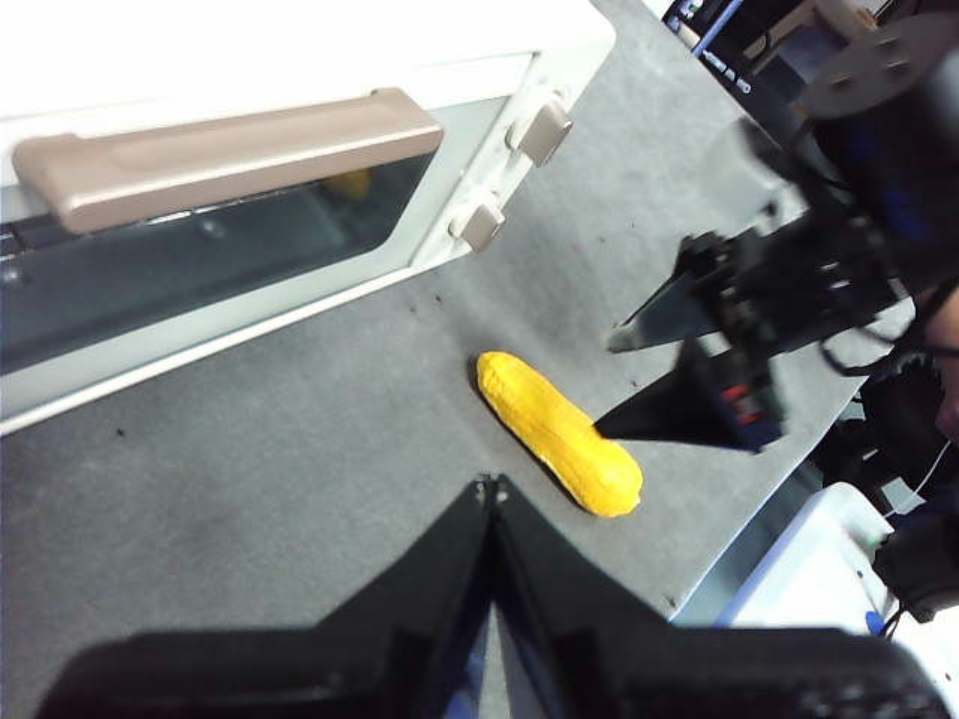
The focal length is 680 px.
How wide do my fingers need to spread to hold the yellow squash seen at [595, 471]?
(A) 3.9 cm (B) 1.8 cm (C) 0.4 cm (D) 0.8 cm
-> (A) 3.9 cm
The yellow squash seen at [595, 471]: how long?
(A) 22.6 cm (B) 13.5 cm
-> (B) 13.5 cm
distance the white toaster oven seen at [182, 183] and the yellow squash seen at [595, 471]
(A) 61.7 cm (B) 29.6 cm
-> (B) 29.6 cm
